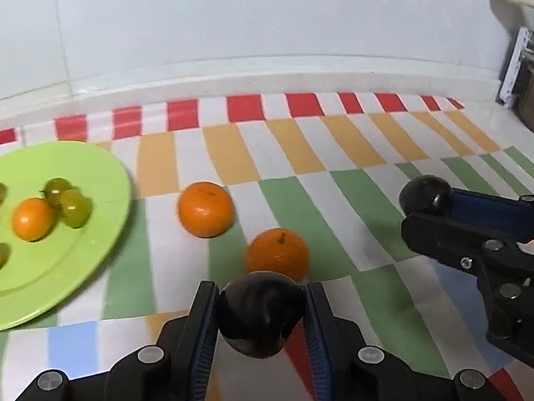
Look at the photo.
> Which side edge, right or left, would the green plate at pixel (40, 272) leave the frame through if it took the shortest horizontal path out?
left
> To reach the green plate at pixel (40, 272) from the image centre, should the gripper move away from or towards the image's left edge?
towards
